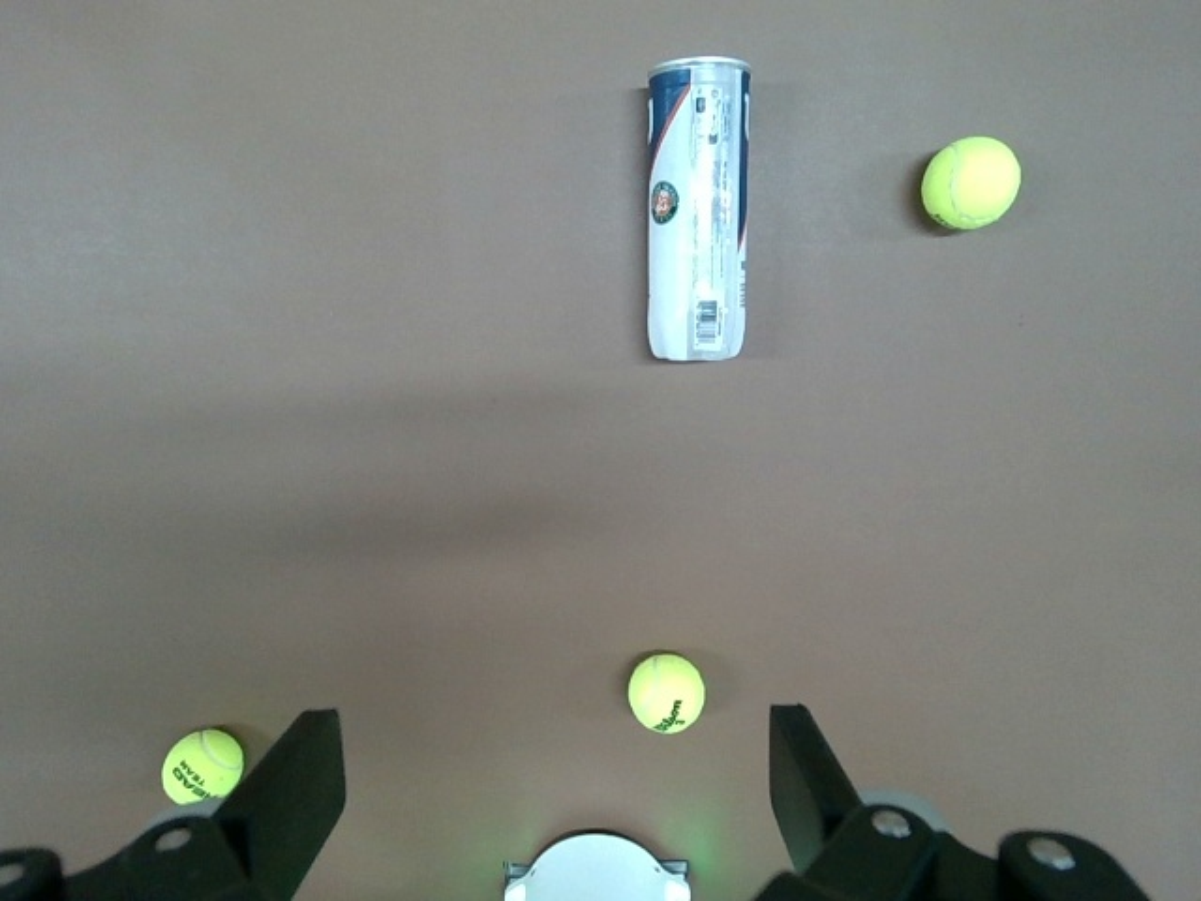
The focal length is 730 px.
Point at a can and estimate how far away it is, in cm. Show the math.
Position in the image: (699, 139)
Opposite edges: (693, 360), (700, 58)
Size in the image = sqrt((700 - 693)^2 + (360 - 58)^2) = 302 px
Real size: about 21.1 cm
Depth = focal length * real size / size in the image = 730 * 21.1 / 302 = 51.0 cm
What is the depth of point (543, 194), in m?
0.583
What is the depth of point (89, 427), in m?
0.636
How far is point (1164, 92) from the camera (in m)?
0.553
